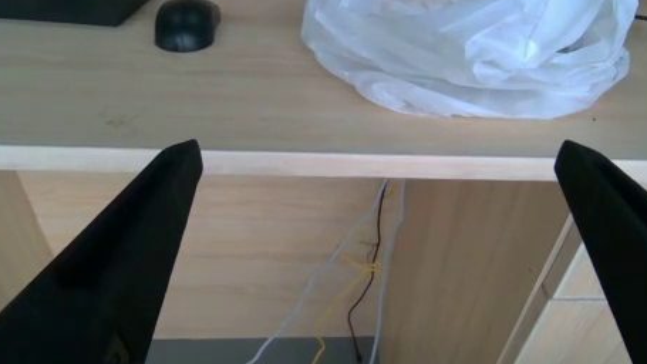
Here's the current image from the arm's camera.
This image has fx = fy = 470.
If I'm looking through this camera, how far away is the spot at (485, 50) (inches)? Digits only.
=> 9.6
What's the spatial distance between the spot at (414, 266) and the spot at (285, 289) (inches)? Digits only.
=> 15.9
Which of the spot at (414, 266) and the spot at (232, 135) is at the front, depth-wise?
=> spot at (232, 135)
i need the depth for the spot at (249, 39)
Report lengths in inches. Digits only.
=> 17.5
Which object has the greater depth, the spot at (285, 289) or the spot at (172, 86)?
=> spot at (285, 289)
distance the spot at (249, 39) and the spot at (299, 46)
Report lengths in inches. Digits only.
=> 1.9
